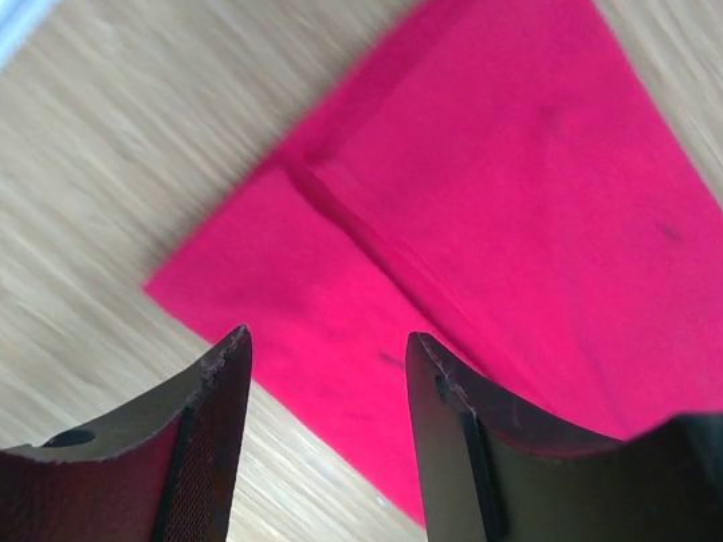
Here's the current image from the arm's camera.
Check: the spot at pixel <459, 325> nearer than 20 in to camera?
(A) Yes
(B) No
(A) Yes
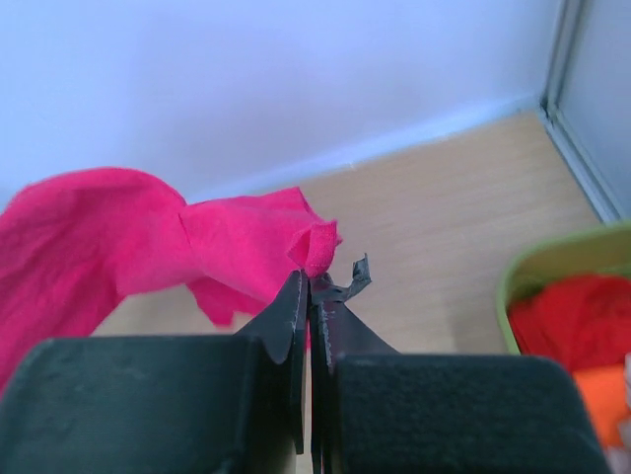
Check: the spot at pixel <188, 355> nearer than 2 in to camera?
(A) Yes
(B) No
(A) Yes
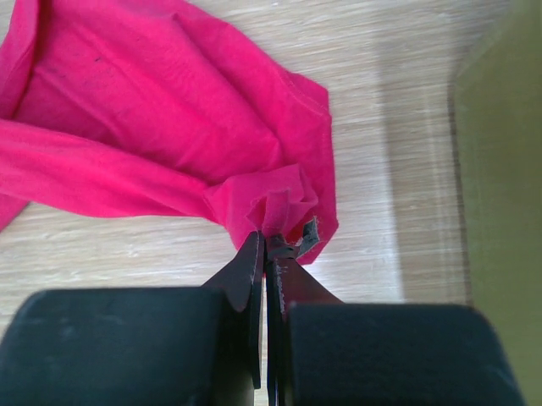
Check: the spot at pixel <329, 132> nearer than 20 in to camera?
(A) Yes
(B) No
(A) Yes
